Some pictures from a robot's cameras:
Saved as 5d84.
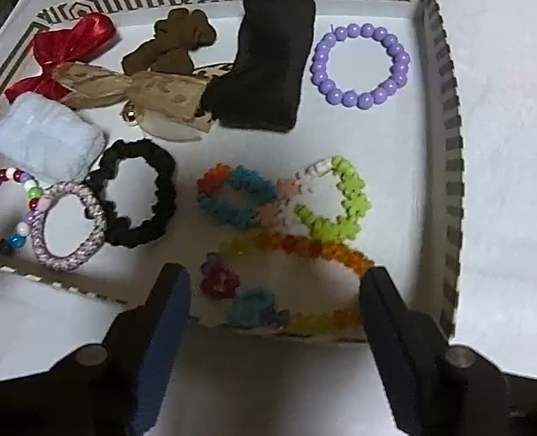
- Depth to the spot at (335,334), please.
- 18.1 cm.
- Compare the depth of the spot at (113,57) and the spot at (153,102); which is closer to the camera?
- The spot at (153,102).
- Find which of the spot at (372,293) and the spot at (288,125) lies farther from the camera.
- The spot at (288,125).
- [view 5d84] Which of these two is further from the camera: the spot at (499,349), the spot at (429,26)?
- The spot at (429,26).
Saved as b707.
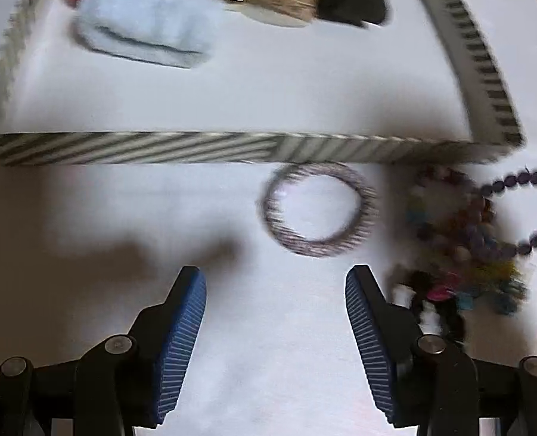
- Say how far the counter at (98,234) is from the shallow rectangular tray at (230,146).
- 7.9 cm.
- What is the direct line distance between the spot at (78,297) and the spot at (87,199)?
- 5.0 cm.
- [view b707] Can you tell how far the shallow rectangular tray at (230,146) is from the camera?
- 17.1 cm.
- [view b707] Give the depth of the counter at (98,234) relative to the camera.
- 16.9 cm.
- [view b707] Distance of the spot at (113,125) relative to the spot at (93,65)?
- 4.6 cm.
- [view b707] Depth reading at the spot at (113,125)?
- 18.4 cm.
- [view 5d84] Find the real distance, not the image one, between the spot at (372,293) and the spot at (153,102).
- 18.9 cm.
